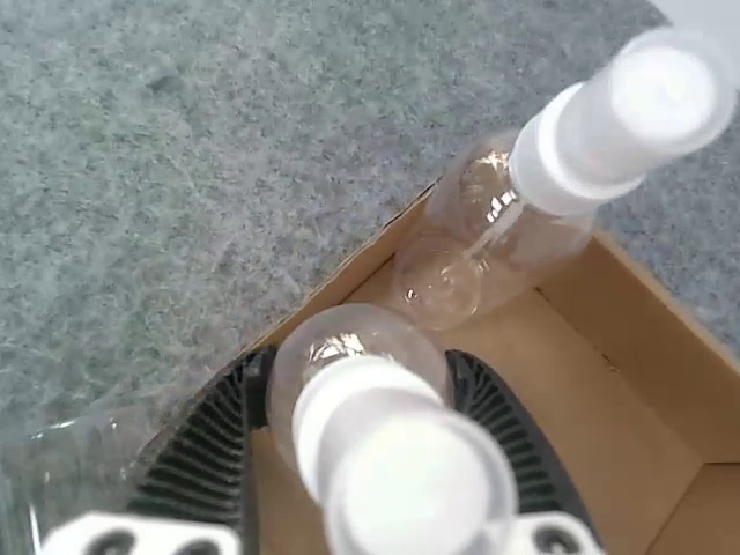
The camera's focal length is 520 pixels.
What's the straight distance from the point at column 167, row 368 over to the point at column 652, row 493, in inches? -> 8.3 inches
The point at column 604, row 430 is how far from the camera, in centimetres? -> 23.4 centimetres
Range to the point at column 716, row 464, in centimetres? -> 23.0 centimetres
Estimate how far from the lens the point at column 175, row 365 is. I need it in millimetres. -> 207 millimetres
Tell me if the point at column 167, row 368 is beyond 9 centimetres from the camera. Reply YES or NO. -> YES
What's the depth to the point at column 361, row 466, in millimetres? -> 67 millimetres
